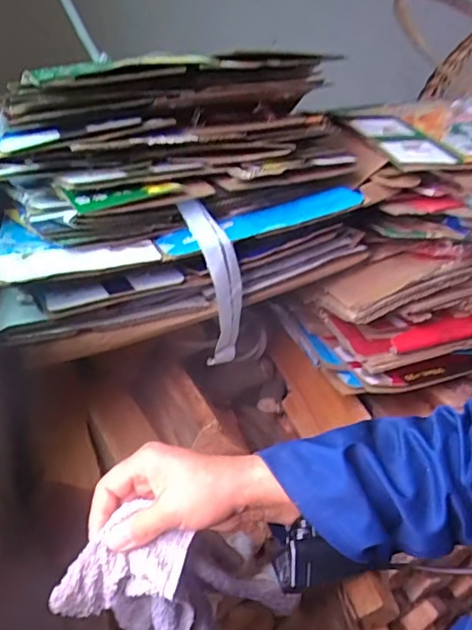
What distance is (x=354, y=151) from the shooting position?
27.46 inches

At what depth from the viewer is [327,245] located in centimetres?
67.1

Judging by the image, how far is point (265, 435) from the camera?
99.3 cm

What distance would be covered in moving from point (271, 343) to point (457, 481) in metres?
0.647

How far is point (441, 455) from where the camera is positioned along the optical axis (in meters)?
0.367

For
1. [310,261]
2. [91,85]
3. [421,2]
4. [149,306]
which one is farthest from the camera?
[421,2]

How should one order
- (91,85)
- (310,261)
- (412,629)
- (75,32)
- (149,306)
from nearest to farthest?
(91,85) < (149,306) < (310,261) < (75,32) < (412,629)

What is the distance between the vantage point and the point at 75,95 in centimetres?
55.0

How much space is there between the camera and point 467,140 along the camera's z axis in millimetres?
718

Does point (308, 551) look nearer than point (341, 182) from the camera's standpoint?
Yes

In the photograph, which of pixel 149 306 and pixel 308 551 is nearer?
pixel 308 551

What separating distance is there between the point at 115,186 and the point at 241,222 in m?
0.150

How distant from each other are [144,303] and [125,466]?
26.8 cm

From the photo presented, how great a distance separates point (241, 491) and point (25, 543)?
366 mm

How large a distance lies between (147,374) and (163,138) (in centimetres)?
38.6

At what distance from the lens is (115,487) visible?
0.372 meters

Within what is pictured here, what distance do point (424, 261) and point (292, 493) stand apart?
47.0 cm

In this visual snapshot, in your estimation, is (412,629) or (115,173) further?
(412,629)

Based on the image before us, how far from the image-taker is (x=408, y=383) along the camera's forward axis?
74.4cm

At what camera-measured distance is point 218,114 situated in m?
0.651

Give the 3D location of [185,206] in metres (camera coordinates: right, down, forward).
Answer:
(-0.058, -0.125, 0.608)

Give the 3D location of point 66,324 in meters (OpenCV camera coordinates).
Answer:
(-0.184, 0.011, 0.572)

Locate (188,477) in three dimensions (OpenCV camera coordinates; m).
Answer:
(-0.033, 0.112, 0.360)
